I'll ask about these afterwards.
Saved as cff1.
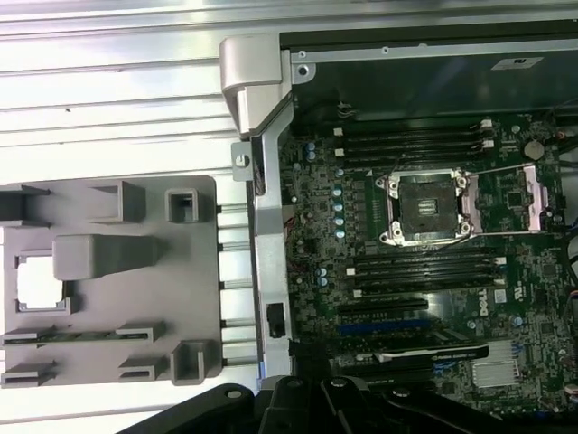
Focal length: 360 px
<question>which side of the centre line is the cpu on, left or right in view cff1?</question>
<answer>Left.</answer>
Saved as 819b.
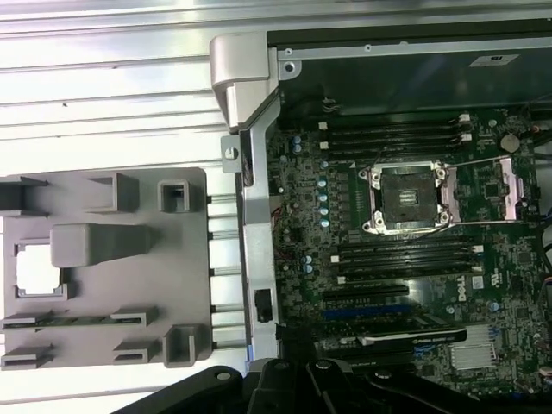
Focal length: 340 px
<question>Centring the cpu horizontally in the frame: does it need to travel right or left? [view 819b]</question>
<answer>Right.</answer>
